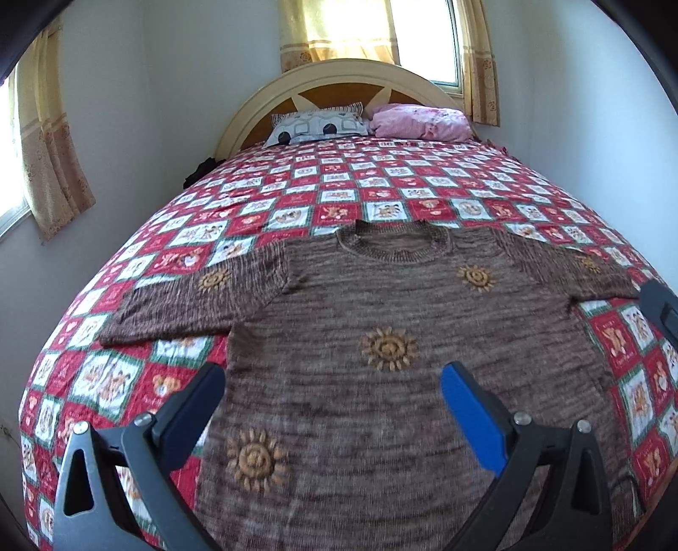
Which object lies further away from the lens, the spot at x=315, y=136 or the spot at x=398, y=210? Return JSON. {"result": "spot at x=315, y=136"}
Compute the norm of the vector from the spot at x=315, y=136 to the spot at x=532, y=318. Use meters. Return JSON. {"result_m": 1.411}
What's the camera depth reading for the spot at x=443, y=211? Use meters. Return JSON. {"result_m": 0.465}
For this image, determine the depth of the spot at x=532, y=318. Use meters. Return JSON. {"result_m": 0.230}
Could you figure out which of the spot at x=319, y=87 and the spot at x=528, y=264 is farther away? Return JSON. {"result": "spot at x=319, y=87"}
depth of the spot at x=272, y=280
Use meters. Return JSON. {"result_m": 0.351}
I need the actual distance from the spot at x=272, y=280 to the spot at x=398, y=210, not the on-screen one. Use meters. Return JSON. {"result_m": 0.287}
